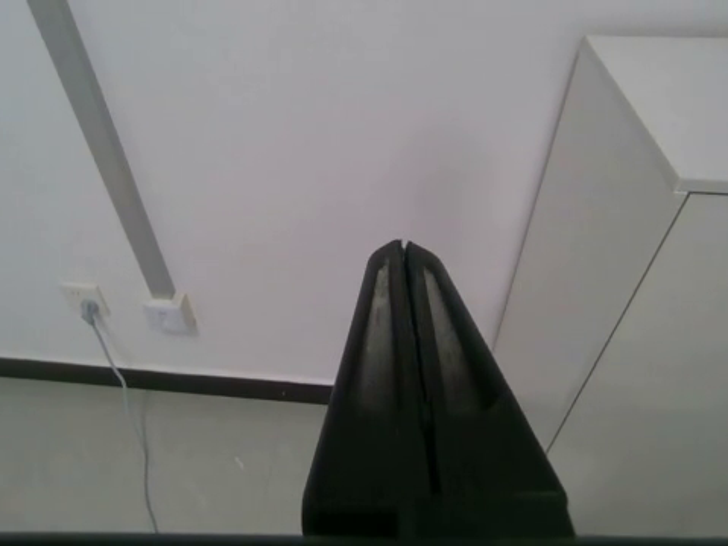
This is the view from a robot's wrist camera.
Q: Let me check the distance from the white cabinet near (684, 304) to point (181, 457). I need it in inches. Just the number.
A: 32.5
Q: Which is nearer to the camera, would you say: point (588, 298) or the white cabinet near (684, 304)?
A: white cabinet near (684, 304)
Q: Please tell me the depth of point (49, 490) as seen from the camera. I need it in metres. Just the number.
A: 0.843
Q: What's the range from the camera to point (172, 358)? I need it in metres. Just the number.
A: 0.892
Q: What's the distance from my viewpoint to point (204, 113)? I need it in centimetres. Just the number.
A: 55.3
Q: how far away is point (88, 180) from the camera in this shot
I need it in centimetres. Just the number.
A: 62.8
